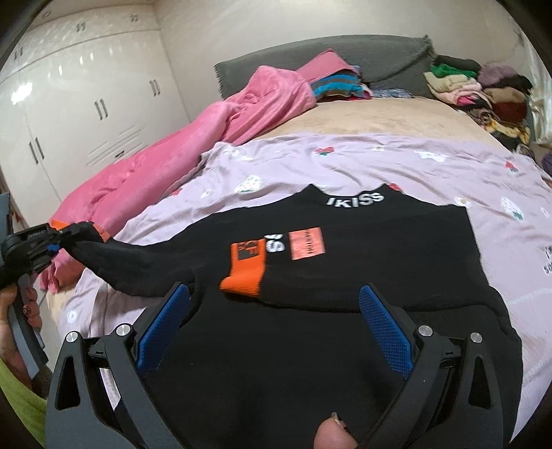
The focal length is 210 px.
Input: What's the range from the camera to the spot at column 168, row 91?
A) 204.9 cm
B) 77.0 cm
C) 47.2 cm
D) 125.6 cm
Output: A
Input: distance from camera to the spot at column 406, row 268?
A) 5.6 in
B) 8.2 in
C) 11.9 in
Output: B
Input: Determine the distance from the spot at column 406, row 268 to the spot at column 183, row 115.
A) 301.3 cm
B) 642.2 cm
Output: A
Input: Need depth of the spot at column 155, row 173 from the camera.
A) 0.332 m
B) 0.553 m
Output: B
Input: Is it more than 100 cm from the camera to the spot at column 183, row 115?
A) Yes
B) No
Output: A
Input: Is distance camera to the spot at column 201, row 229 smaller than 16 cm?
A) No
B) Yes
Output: A
